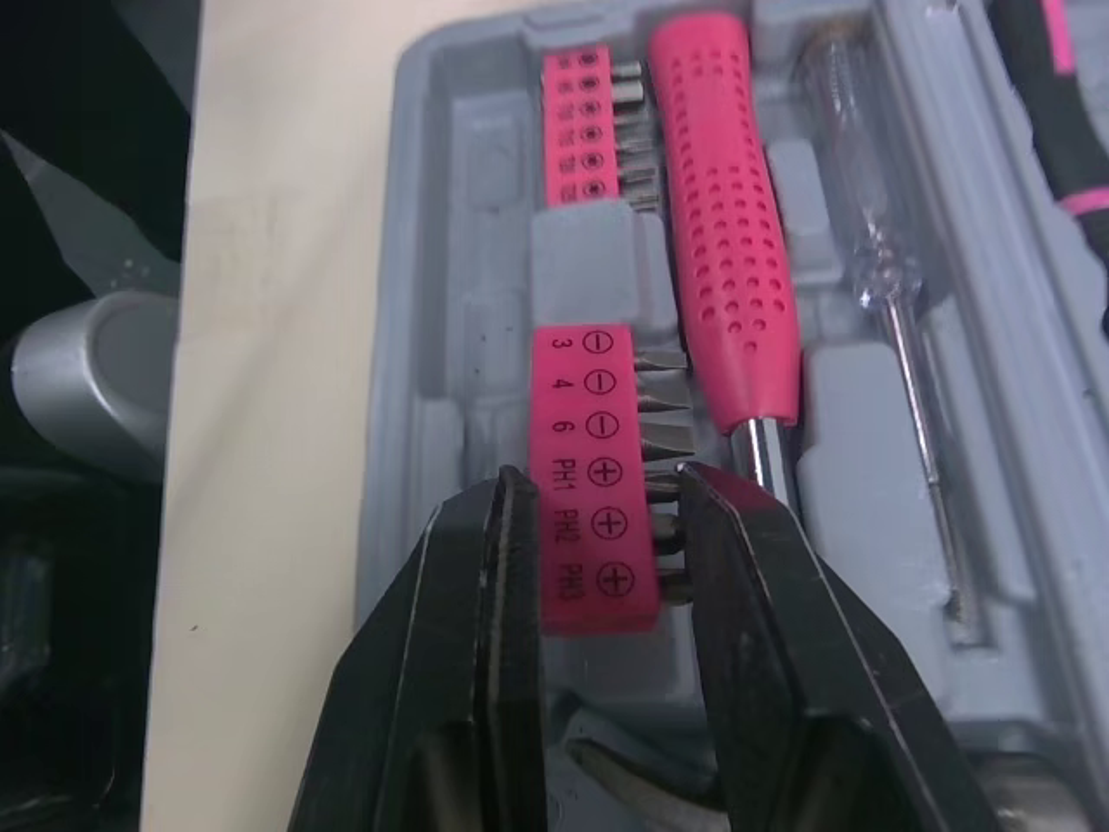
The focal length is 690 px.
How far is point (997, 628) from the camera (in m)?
0.11
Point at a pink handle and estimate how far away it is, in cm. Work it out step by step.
Position in the image: (728, 224)
Endpoints: (671, 229), (779, 213)
Size in the image = sqrt((779 - 671)**2 + (229 - 213)**2) = 109 px
Actual size ~ 2.2 cm
Depth = focal length * actual size / size in the image = 690 * 2.2 / 109 = 13.9 cm
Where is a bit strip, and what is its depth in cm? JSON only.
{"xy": [584, 406], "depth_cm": 12.3}
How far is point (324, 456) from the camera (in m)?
0.15
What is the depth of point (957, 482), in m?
0.12
